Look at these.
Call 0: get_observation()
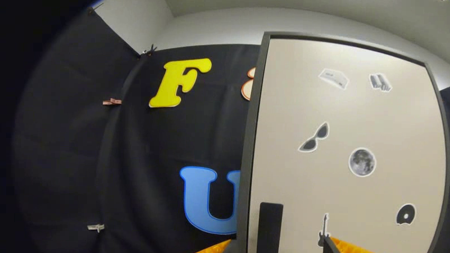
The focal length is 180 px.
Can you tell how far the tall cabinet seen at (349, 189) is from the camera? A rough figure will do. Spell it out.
eight inches
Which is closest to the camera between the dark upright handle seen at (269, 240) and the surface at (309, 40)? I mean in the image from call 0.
the dark upright handle seen at (269, 240)
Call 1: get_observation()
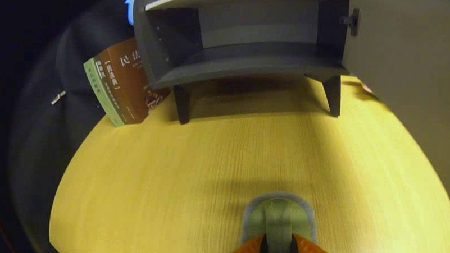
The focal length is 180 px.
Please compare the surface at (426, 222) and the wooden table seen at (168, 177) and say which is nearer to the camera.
the surface at (426, 222)
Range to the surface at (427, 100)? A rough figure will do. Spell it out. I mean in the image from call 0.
seven inches
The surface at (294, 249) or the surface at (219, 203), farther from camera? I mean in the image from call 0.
the surface at (219, 203)
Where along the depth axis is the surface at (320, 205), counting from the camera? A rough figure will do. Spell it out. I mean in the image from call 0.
eight inches
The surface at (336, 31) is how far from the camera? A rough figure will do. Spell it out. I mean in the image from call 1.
twelve inches
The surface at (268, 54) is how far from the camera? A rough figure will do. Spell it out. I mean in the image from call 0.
twelve inches
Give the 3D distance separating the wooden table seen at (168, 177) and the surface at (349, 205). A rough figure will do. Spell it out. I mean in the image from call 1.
eleven inches
